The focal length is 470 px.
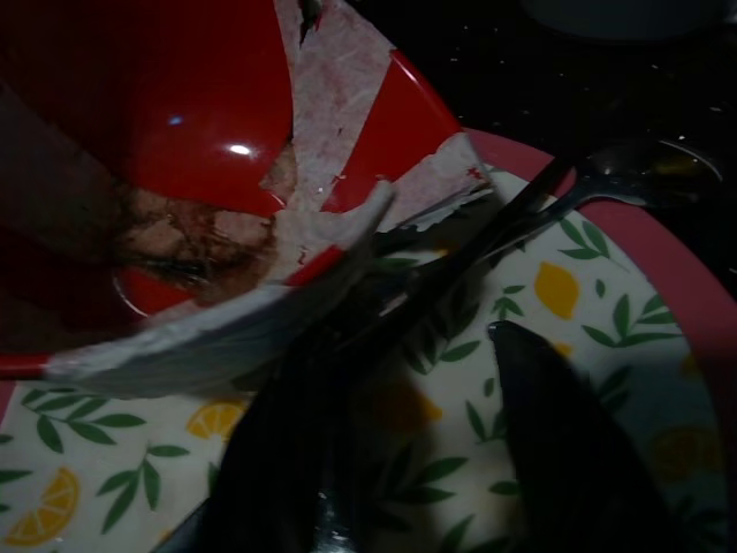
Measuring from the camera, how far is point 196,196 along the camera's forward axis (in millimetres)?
171

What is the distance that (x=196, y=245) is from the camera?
159 millimetres

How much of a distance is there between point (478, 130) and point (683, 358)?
12.2 centimetres

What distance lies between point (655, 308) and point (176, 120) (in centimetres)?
16.9

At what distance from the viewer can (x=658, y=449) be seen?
105 mm

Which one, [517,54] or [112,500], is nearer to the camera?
[112,500]

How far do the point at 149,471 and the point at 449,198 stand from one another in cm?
10.5

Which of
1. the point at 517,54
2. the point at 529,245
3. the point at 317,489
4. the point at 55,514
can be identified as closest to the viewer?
the point at 317,489

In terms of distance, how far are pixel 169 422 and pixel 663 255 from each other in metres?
0.150

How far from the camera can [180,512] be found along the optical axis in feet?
0.373

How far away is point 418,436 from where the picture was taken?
0.119 meters

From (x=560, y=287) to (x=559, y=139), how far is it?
0.287ft

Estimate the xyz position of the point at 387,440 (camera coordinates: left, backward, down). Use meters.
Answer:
(-0.005, -0.118, 0.042)

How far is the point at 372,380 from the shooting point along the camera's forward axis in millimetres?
126

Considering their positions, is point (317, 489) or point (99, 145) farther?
point (99, 145)

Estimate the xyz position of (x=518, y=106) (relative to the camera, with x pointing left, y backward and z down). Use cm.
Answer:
(-6.9, -21.4, -7.8)

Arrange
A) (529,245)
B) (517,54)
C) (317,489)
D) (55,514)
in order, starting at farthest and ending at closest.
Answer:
(517,54) > (529,245) > (55,514) > (317,489)

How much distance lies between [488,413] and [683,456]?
43 millimetres

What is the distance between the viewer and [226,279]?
0.153 meters

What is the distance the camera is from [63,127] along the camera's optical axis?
0.496 ft

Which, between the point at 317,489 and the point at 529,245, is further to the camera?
the point at 529,245

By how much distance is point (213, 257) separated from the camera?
0.157m

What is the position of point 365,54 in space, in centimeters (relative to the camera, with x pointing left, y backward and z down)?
(0.1, -13.6, -6.5)
